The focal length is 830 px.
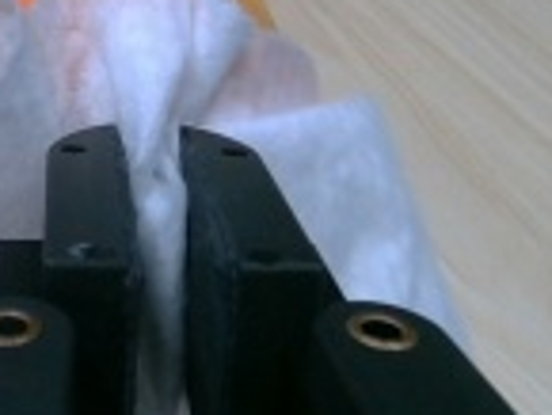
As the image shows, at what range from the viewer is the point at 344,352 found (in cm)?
7.0

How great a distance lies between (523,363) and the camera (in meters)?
0.22

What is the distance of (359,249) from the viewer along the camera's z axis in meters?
0.12

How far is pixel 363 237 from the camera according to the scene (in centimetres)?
12.7

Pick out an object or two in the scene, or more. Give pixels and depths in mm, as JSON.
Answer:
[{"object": "crumpled white wipe", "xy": [108, 66], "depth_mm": 119}]

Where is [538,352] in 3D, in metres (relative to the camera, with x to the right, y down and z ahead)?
(0.060, 0.034, 0.225)

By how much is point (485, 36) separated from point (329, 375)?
0.25 metres

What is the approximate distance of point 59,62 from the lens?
0.12 meters

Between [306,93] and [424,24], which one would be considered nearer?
[306,93]

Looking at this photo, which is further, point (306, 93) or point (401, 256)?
point (306, 93)

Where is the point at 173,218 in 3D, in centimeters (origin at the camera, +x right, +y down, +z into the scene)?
(-1.2, 0.1, 9.5)

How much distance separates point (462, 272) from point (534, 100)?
0.07 meters

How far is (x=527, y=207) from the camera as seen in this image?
25.3cm

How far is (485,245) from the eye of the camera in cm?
24.2

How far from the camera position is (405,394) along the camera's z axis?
2.59 inches

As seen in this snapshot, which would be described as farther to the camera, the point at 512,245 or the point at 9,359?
the point at 512,245

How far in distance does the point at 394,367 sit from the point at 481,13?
256mm
